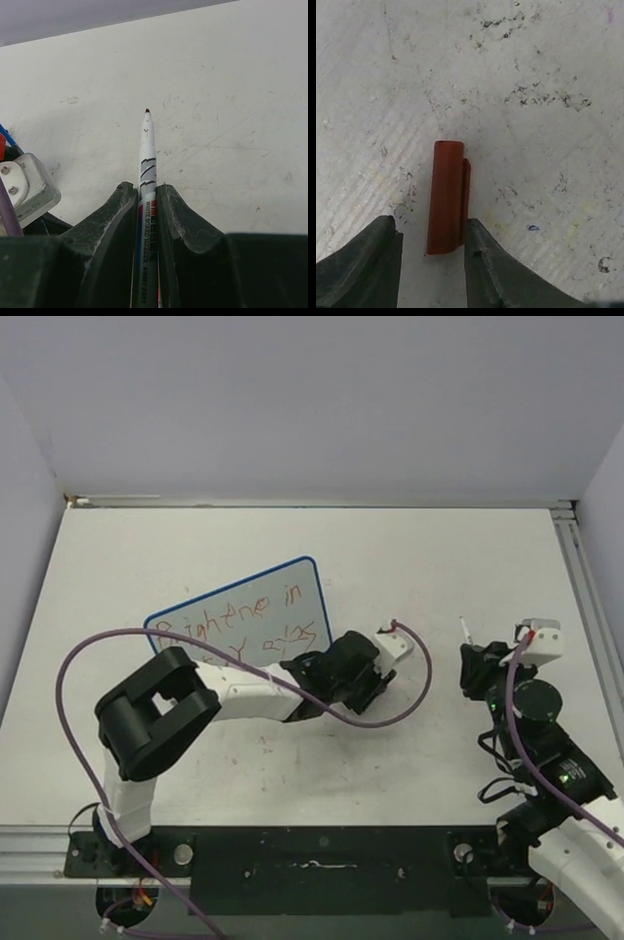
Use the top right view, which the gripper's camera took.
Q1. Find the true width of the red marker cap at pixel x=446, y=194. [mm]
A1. 14 mm

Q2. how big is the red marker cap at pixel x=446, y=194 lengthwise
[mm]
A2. 43 mm

